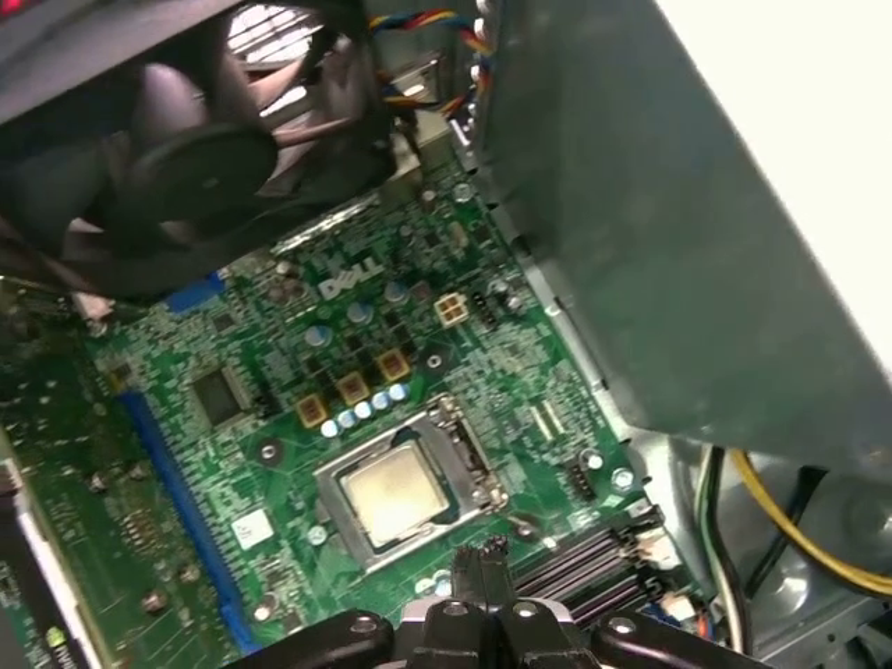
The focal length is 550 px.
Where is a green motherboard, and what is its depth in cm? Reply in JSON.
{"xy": [370, 404], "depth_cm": 21.9}
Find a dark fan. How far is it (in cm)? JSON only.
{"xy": [128, 201], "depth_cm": 12.3}
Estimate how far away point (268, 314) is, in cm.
22.5
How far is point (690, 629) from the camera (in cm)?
20.4
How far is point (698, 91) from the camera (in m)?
0.088
